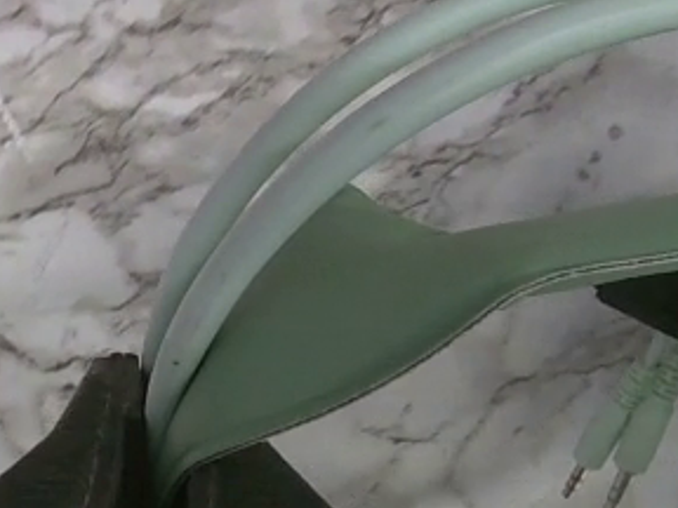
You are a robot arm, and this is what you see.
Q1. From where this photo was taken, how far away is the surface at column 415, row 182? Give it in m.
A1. Looks like 0.284 metres.

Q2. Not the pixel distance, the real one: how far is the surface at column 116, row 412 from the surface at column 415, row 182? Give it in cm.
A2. Around 18.5 centimetres.

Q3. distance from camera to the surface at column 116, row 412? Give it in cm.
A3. Roughly 11.0 centimetres from the viewpoint.

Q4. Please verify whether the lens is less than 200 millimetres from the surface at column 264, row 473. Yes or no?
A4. Yes.

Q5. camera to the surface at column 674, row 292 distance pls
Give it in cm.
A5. Roughly 22.7 centimetres from the viewpoint.

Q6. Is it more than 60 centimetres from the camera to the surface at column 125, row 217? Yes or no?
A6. No.

